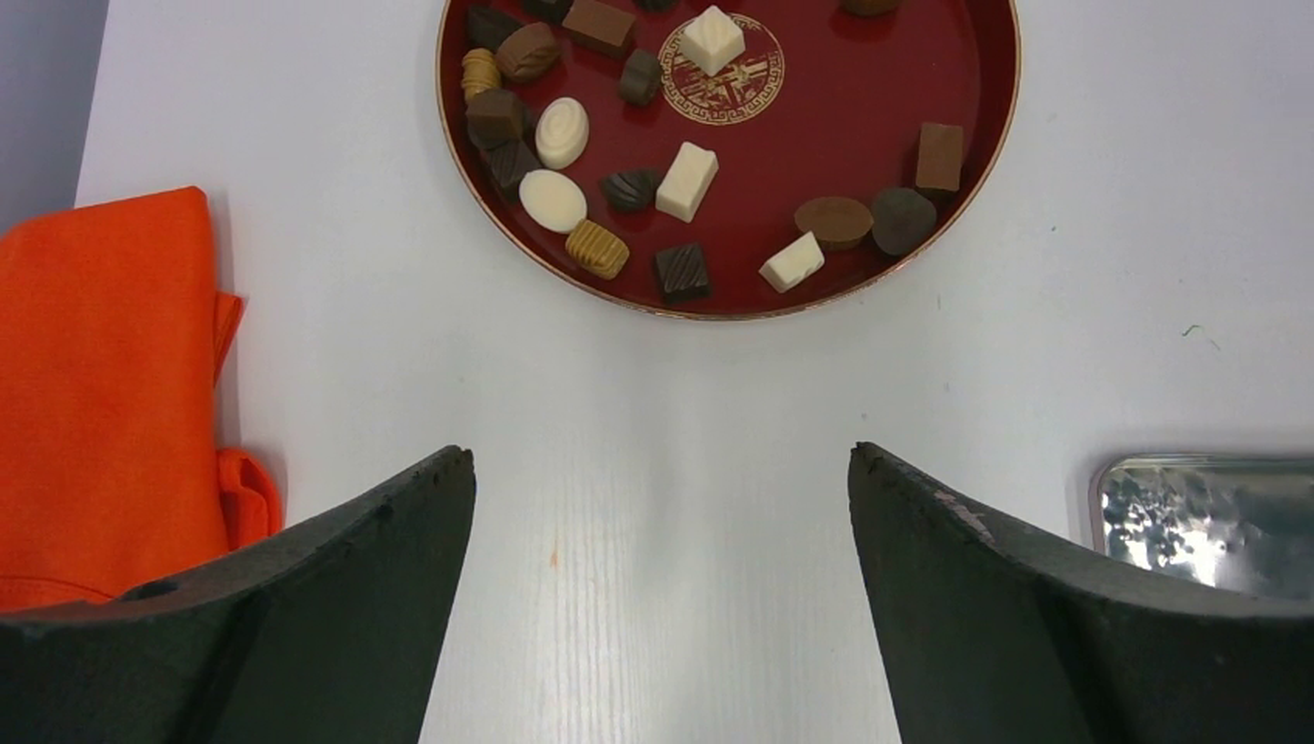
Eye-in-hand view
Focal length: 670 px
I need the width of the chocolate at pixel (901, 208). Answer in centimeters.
3 cm

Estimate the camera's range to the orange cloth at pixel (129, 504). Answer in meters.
0.32 m

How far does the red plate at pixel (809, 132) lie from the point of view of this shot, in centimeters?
36 cm

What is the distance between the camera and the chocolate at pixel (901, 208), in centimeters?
33 cm

